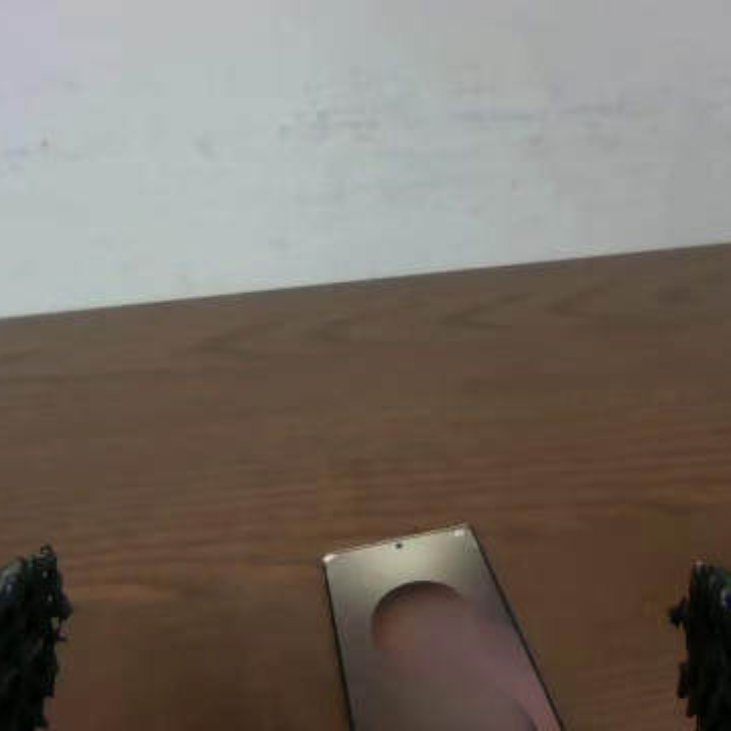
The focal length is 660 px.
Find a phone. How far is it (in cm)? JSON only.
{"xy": [437, 667], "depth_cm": 27.4}
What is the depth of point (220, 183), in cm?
56.7
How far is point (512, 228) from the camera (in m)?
0.64
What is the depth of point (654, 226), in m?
0.67
